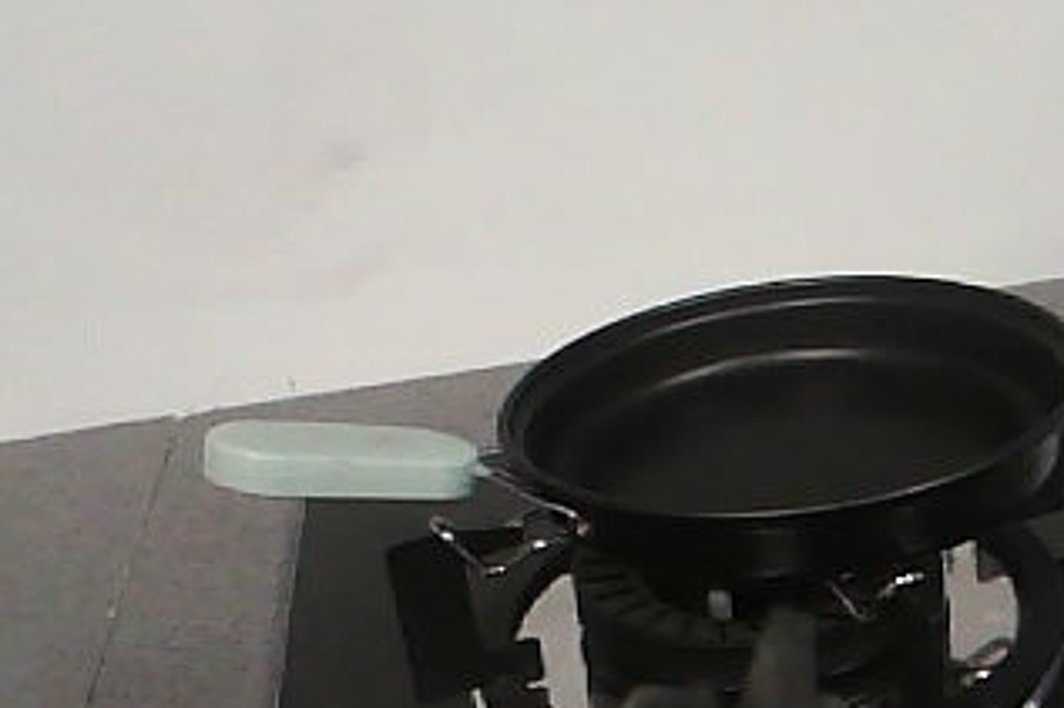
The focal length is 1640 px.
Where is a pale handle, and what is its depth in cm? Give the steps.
Position in the image: (256, 458)
Edges: (205, 456), (477, 467)
Apparent size = √((477 − 205)² + (467 − 456)²) = 272 px
Physical size ≈ 6.3 cm
Distance = focal length × physical size ÷ apparent size = 1640 × 6.3 ÷ 272 = 38.0 cm
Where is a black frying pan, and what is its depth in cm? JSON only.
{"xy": [793, 427], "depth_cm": 50.4}
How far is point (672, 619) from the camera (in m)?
0.453
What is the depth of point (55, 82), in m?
0.651
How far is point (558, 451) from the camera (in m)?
0.481
